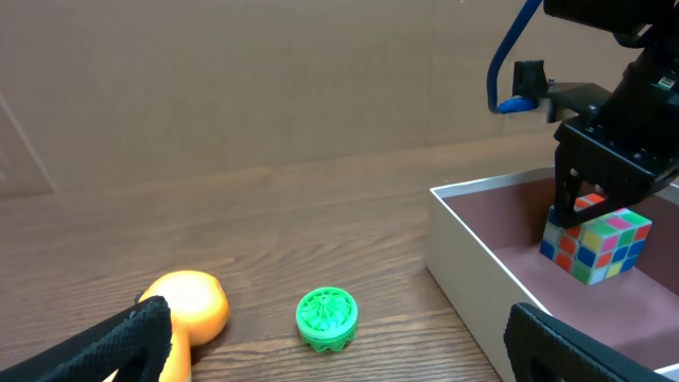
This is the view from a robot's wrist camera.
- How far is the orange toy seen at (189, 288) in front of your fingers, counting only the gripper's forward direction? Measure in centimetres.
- 13.9 centimetres
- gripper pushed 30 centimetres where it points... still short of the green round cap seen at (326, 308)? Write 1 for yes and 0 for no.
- 0
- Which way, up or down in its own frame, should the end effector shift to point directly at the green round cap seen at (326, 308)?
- down
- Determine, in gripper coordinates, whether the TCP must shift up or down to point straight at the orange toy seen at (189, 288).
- down
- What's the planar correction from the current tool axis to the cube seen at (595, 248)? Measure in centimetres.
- 22.0 centimetres to the right and 10.2 centimetres down
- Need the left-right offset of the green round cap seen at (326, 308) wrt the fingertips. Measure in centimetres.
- 1.2 centimetres to the left
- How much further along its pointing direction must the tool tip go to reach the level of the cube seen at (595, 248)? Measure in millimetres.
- 173 millimetres
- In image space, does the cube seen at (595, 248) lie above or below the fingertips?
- above
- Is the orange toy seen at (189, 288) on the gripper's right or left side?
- left
